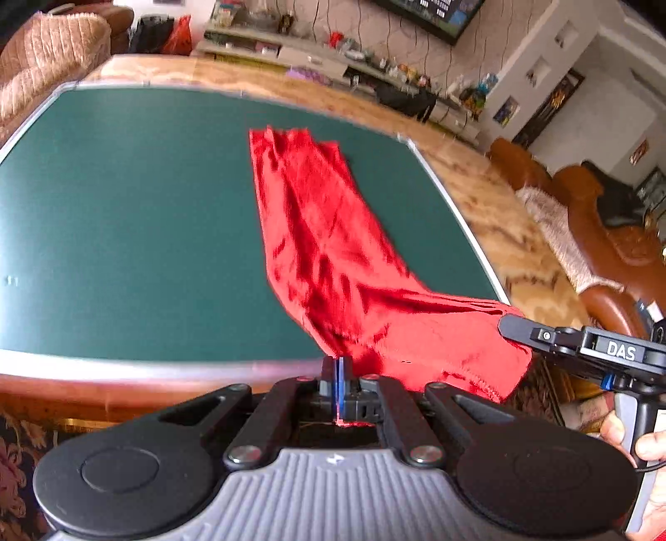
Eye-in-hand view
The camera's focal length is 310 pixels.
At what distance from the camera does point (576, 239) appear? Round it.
I'd estimate 157 cm.
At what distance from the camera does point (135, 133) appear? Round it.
I'd estimate 36 cm.
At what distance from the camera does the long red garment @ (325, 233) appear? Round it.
I'd estimate 39 cm.
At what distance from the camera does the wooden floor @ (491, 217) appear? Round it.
I'd estimate 77 cm.
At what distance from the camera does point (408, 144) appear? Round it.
I'd estimate 74 cm.
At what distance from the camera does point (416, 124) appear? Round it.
I'd estimate 96 cm.
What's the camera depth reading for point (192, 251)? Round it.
About 30 cm.
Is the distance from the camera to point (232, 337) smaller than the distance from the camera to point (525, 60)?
yes
